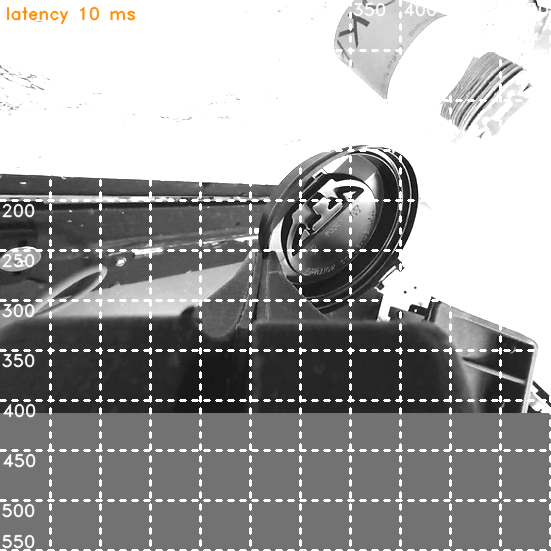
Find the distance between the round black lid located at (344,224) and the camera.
17.3 cm
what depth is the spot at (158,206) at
36.0 cm
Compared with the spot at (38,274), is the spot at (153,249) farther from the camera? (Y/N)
Y
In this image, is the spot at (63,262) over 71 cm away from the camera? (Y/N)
N
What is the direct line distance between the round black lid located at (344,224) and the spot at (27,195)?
25.3 cm
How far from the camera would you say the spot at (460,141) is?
78.2 cm
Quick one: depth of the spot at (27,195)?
26.6 cm
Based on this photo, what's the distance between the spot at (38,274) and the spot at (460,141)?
83.3 cm
